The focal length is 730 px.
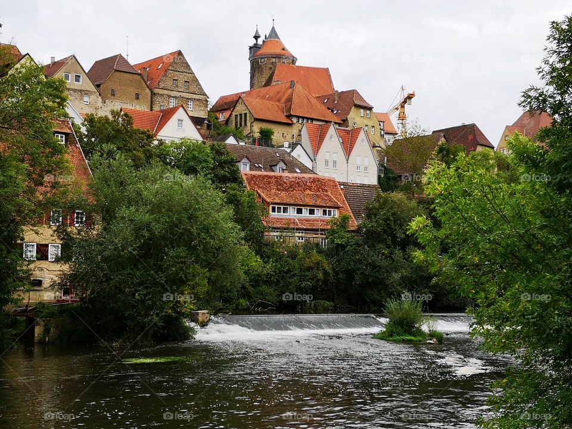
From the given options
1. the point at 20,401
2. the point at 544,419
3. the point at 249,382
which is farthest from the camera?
the point at 249,382

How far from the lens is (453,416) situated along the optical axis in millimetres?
20109

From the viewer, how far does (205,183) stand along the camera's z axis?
36.7 meters

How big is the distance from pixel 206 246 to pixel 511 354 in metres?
21.3

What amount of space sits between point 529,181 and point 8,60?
28.9m

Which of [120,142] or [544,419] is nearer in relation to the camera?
[544,419]

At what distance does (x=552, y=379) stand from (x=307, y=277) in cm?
4095

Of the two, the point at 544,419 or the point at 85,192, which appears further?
the point at 85,192

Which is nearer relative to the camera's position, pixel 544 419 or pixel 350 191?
pixel 544 419

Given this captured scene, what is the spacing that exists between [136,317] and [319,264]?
2423 centimetres

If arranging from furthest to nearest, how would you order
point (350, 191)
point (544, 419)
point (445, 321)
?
point (350, 191), point (445, 321), point (544, 419)

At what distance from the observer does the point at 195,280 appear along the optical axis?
3359cm

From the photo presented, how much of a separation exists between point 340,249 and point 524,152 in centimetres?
4529

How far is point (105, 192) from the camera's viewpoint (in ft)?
114

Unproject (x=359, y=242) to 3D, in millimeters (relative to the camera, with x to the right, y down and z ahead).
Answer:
(5885, 2264, 58625)

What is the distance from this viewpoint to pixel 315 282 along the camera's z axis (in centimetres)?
5434

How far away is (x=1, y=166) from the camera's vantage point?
99.4ft

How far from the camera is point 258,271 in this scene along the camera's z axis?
50719 millimetres

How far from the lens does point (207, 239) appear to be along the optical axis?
34.0m

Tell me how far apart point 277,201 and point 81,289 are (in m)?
29.9

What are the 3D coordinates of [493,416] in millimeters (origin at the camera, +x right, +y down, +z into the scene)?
(5575, 5430, 19734)

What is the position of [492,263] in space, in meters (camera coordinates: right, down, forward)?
(3.84, 0.92, 13.65)

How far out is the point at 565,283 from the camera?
12.4 meters
